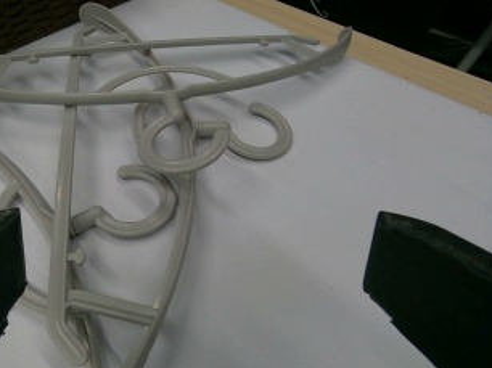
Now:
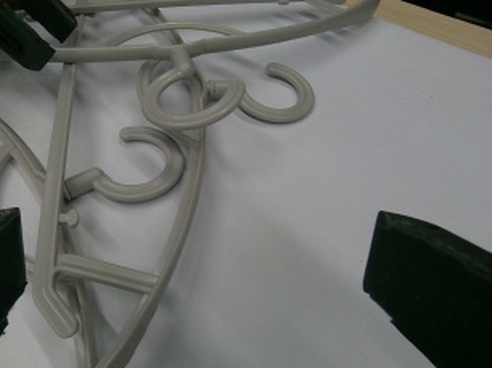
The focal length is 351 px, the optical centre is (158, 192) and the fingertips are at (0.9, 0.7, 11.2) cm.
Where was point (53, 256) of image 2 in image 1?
[64, 291]
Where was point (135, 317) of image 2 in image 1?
[139, 346]
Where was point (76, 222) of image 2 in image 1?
[82, 260]
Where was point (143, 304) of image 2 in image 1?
[146, 334]
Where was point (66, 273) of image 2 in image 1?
[75, 308]
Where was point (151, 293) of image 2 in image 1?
[152, 324]
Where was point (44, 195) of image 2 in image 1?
[52, 233]
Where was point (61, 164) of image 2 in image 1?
[67, 204]
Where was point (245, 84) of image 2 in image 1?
[230, 124]
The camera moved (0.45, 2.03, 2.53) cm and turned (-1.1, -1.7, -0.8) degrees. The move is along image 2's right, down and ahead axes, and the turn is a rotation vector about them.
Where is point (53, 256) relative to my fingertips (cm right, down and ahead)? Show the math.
Same point in image 1: (64, 291)
Lens distortion: small
Corrected for the turn = (64, 291) rotated by (1.1, 1.7, 0.8) degrees = (74, 282)
Disparity in y = 282 - 256 = 26 px
Pixels from centre = 282 - 192 = 90 px
Depth = (focal length · move down - pixels from centre · move ahead) / disparity = (351 · 2.03 - 90 · 2.53) / 26 = (712.53 - 227.7) / 26 = 484.83 / 26 = 18.6 cm
Right of the camera = (x - centre x) · depth / focal length = (53 - 158) · 18.6 / 351 = -5.6 cm
Down from the camera = (y - centre y) · depth / focal length = (256 - 192) · 18.6 / 351 = 3.4 cm
Offset = (right, down, depth) - fingertips = (-5.6, 3.4, 18.6) - (0.9, 0.7, 11.2) = (-6.5, 2.7, 7.4) cm
Between the fingers? no
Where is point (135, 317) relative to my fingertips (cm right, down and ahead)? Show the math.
Same point in image 1: (139, 346)
Lens distortion: small
Corrected for the turn = (139, 346) rotated by (1.1, 1.7, 0.8) degrees = (147, 338)
Disparity in y = 338 - 317 = 21 px
Pixels from centre = 338 - 192 = 146 px
Depth = (focal length · move down - pixels from centre · move ahead) / disparity = (351 · 2.03 - 146 · 2.53) / 21 = (712.53 - 369.38) / 21 = 343.15 / 21 = 16.3 cm
Right of the camera = (x - centre x) · depth / focal length = (135 - 158) · 16.3 / 351 = -1.1 cm
Down from the camera = (y - centre y) · depth / focal length = (317 - 192) · 16.3 / 351 = 5.8 cm
Offset = (right, down, depth) - fingertips = (-1.1, 5.8, 16.3) - (0.9, 0.7, 11.2) = (-2.0, 5.1, 5.1) cm
Between the fingers? no
